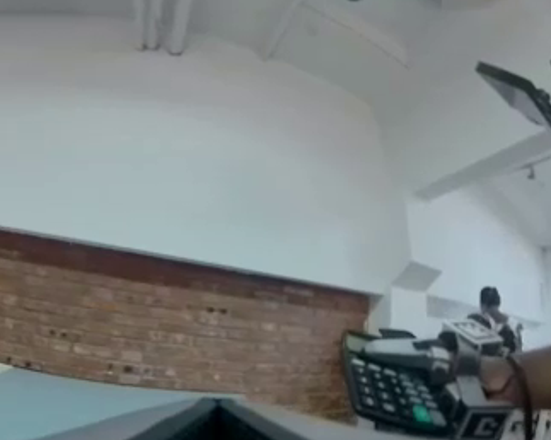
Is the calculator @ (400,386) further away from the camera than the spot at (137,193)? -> nope
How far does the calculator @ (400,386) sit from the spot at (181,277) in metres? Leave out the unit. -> 1.14
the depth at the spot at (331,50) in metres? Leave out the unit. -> 1.90
